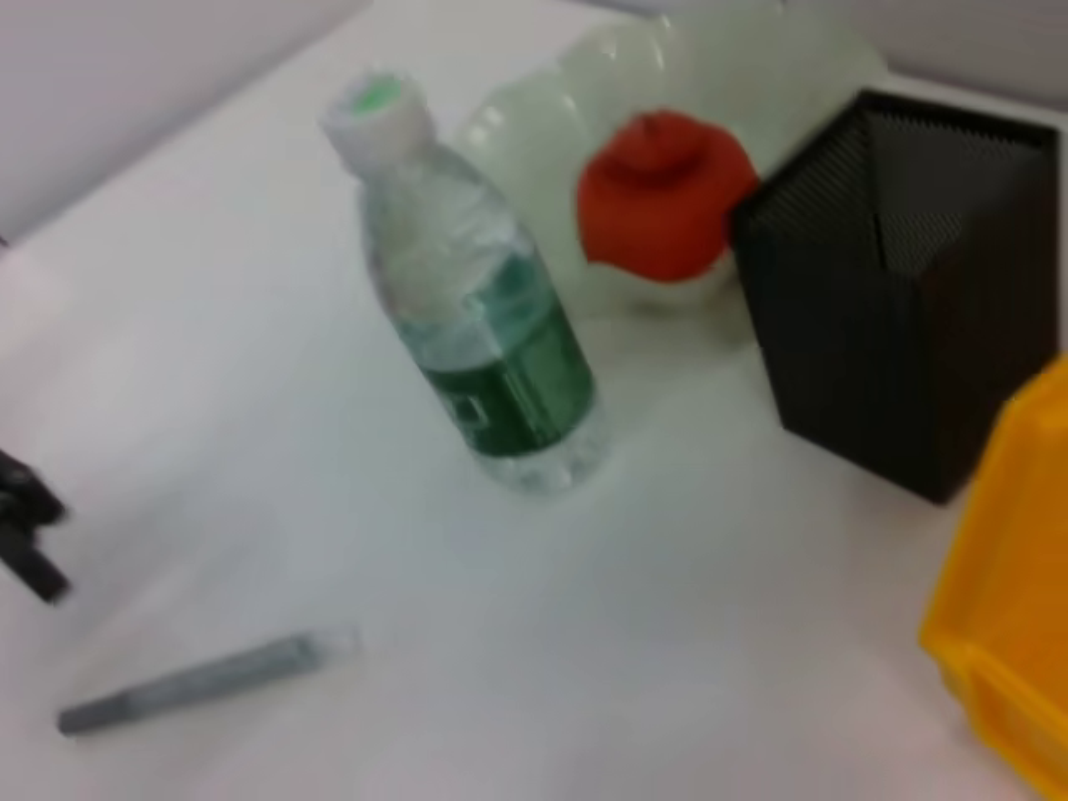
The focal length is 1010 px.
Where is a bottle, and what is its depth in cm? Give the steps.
Location: (486, 351)
Edges: (349, 85), (575, 480)
Size in the image = √((575 - 349)² + (480 - 85)²) = 455 px
Physical size ≈ 17.4 cm
Distance = focal length × physical size / size in the image = 1010 × 17.4 / 455 = 38.6 cm
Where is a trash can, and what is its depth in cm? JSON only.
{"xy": [1018, 634], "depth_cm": 25.1}
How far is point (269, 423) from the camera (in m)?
0.51
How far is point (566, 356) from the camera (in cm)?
37.8
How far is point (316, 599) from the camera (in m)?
0.42
